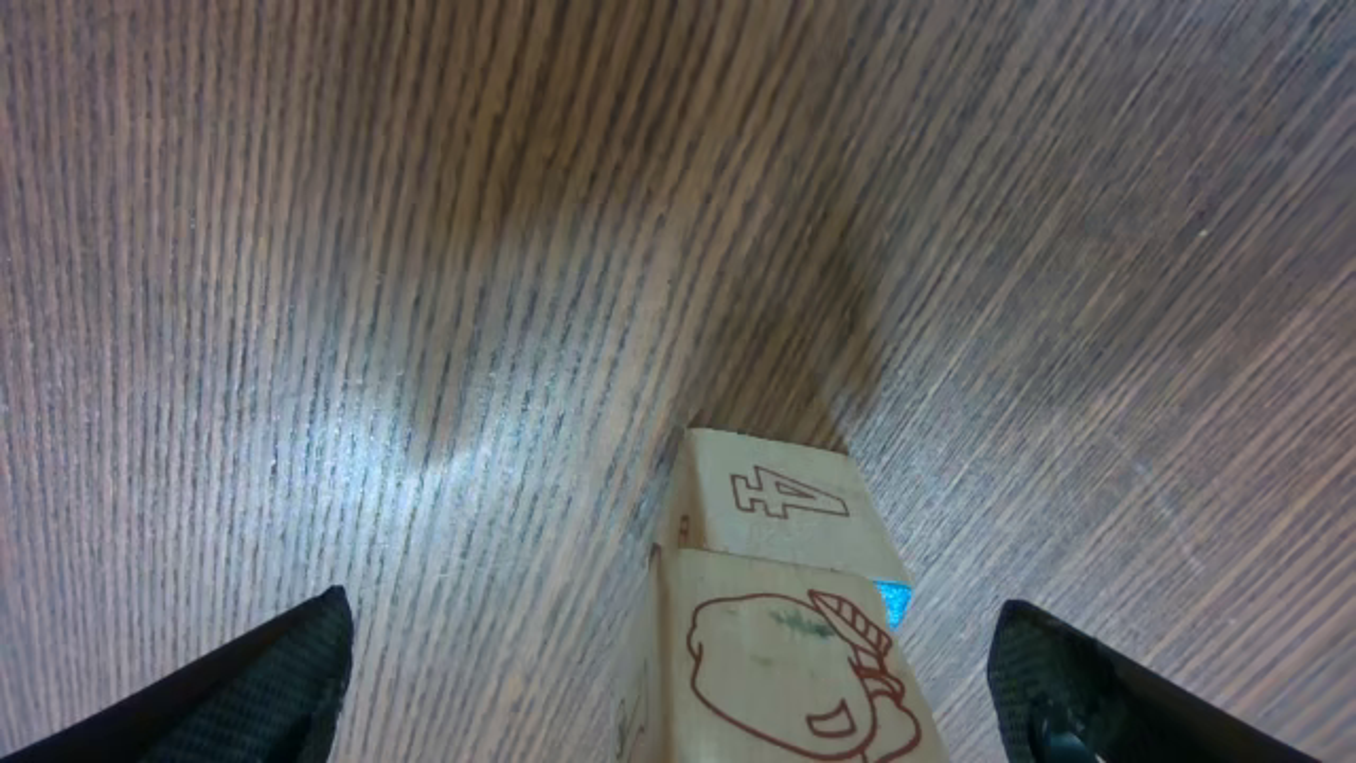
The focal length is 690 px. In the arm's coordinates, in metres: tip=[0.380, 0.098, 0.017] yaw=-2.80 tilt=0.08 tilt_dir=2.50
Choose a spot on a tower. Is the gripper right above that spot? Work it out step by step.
Tower: at (776, 615)
Spot straight below the gripper: (664, 510)
Gap right in the picture ≈ 0.012 m
Gap up in the picture ≈ 0.015 m, after correcting for the viewing angle (in raw pixels, the point is below the landing spot)
Picture right, in the arm's axes = (cos(yaw), sin(yaw)) = (cos(-2.80), sin(-2.80)) = (-0.942, -0.335)
Picture up, in the arm's axes = (-sin(yaw), cos(yaw)) = (0.335, -0.942)
Move = gap right × picture right + gap up × picture up = 0.012 × (-0.942, -0.335) + 0.015 × (0.335, -0.942) = (-0.006, -0.018) m
Target = tip + move = (0.380, 0.098) + (-0.006, -0.018) = (0.374, 0.080) m
Length of the move = √((-0.006)² + (-0.018)²) = 0.019 m
Lined up (within 0.02 m)? 0.019 < 0.02, so yes
